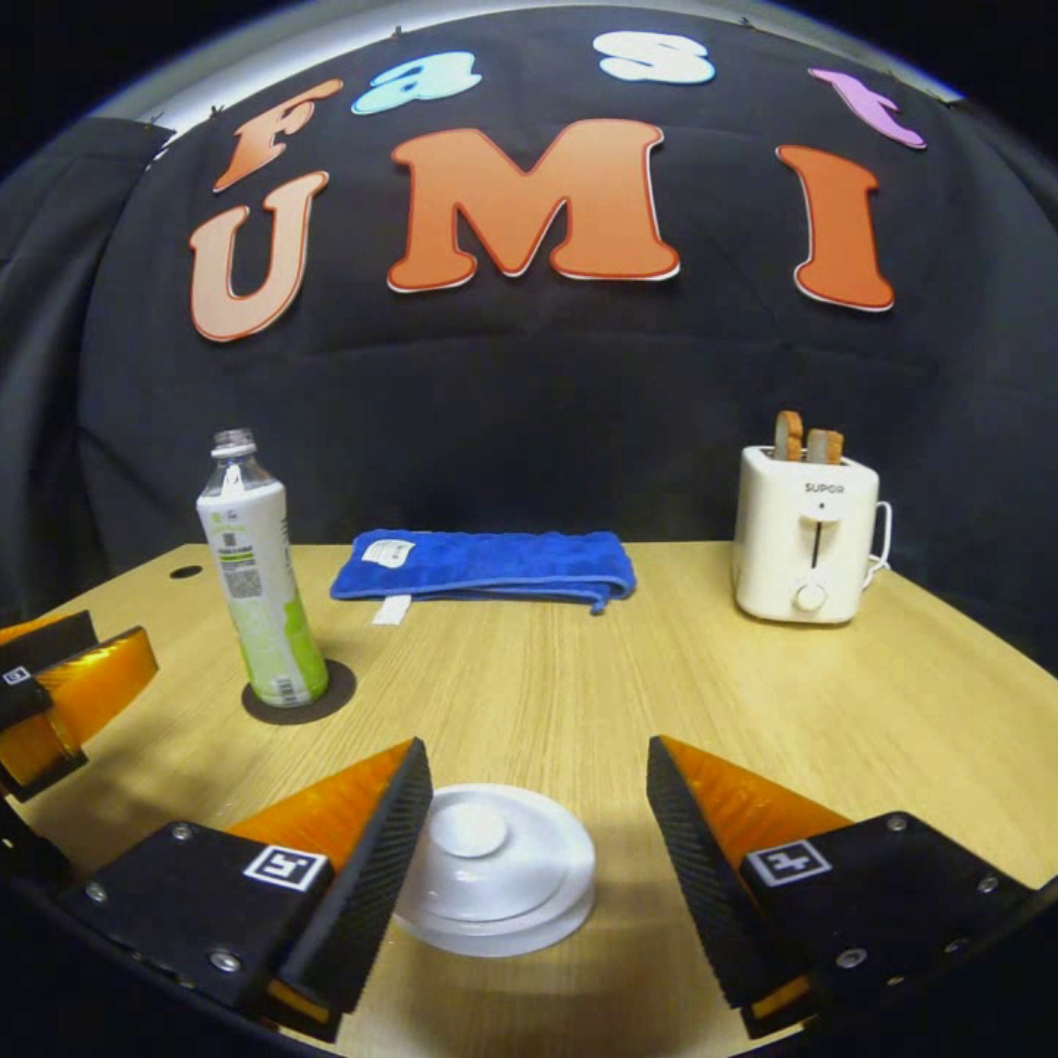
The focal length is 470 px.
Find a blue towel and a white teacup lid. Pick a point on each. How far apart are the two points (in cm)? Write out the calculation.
Blue towel: at (406, 563), depth ≈ 58.0 cm
White teacup lid: at (498, 886), depth ≈ 11.5 cm
Difference in the image plane ≈ 17.3 cm
Depth difference = 58.0 - 11.5 = 46.5 cm
Straight-line distance = sqrt(difference in the image plane^2 + depth difference^2) = sqrt(17.3^2 + 46.5^2) = 49.6 cm
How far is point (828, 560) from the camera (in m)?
0.394
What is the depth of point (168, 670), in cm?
33.0
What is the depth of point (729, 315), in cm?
53.4
